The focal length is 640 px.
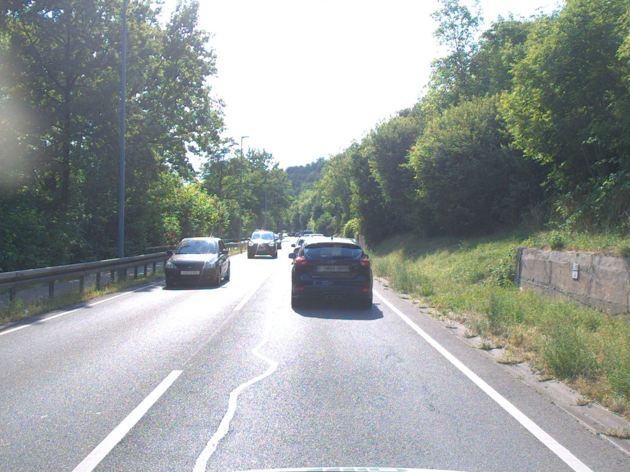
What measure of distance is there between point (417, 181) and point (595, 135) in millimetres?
16028

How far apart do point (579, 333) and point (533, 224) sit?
43.5 feet

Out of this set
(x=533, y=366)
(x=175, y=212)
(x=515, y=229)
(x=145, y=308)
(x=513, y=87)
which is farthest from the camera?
(x=175, y=212)

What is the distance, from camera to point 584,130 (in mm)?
16769

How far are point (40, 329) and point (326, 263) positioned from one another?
5469mm

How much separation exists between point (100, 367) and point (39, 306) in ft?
21.2

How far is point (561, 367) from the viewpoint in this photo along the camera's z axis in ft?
24.0

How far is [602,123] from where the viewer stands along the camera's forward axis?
17216 millimetres

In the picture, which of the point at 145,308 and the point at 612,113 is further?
the point at 612,113

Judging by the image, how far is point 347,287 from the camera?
42.9 ft

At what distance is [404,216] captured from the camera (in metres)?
38.2

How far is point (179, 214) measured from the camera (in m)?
47.0

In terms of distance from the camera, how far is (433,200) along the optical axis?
29.4 metres

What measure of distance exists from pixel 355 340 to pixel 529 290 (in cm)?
554

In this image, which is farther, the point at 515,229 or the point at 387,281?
the point at 515,229

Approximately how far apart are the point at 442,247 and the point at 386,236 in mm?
19098

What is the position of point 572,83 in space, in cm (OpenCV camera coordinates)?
(721, -407, 1768)

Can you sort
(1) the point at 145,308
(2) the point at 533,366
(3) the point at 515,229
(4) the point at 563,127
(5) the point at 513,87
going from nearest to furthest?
(2) the point at 533,366
(1) the point at 145,308
(4) the point at 563,127
(5) the point at 513,87
(3) the point at 515,229

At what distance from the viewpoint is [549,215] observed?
71.2 feet

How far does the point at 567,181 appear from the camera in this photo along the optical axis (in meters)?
20.5

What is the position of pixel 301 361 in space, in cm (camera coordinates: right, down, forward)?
(-17, 145, 772)

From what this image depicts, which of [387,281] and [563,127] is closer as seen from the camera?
[563,127]

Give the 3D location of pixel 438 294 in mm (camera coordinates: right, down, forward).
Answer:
(2966, 1345, 15313)
